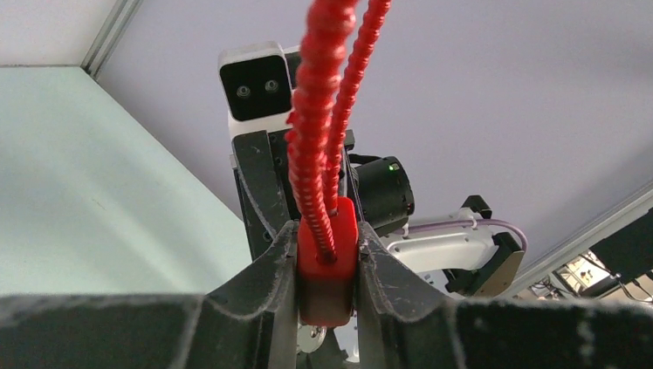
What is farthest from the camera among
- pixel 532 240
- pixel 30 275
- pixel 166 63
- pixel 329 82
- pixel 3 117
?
pixel 166 63

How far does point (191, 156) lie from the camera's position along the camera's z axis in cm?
91.2

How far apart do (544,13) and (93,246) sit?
2.771 feet

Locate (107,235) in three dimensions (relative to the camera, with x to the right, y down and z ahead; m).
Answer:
(-0.346, 0.082, 0.600)

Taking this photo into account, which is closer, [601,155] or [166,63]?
[601,155]

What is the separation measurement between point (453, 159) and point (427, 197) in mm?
97

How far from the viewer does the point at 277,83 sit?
0.244 m

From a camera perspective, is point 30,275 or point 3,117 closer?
point 30,275

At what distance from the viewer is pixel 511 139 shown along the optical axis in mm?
727

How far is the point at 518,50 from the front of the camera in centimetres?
67.9

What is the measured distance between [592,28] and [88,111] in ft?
3.176

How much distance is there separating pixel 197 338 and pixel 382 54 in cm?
76.8

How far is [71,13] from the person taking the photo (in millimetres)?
738

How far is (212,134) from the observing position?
882 millimetres

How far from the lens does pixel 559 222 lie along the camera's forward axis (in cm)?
75.1

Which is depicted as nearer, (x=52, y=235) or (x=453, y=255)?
(x=453, y=255)

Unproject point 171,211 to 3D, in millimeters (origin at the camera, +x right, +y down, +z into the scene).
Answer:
(-300, 53, 735)

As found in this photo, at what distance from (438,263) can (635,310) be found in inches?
15.93

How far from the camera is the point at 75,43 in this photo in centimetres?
80.6

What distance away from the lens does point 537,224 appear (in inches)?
30.05

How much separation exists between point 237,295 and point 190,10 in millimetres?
875

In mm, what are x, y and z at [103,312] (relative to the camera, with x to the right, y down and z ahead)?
(-20, 12, 34)

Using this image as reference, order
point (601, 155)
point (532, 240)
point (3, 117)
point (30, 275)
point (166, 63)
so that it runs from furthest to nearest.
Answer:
point (166, 63), point (532, 240), point (601, 155), point (3, 117), point (30, 275)
